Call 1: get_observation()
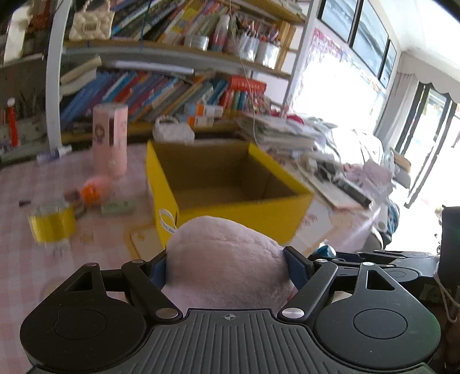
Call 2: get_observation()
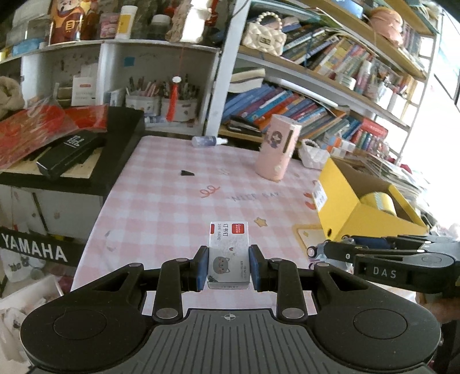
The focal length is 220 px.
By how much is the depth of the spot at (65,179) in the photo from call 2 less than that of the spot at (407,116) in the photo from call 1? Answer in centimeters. 225.3 cm
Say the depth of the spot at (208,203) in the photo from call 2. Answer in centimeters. Roughly 42.4 cm
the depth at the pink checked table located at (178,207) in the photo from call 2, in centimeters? Roughly 39.3 cm
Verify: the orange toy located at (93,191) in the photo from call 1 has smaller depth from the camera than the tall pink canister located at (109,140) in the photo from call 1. Yes
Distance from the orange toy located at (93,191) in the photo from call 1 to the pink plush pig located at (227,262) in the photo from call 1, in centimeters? Roughly 33.2 cm
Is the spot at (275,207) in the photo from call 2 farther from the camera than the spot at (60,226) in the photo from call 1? Yes
